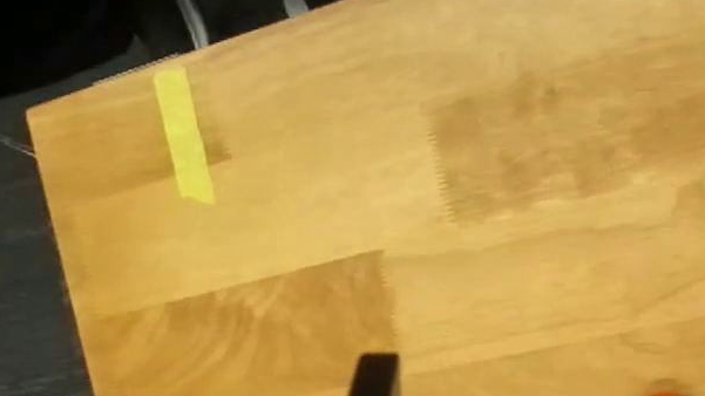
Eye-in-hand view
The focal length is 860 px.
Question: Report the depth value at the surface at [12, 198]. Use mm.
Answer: 1639 millimeters.

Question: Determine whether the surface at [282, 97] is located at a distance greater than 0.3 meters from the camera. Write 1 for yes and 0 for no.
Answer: 1

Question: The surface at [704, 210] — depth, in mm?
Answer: 436 millimeters.

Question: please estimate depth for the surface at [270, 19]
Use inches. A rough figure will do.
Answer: 55 inches.

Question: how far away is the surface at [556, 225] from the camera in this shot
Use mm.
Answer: 469 millimeters.

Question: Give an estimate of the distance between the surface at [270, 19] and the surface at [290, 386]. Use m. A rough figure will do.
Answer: 0.95 meters.

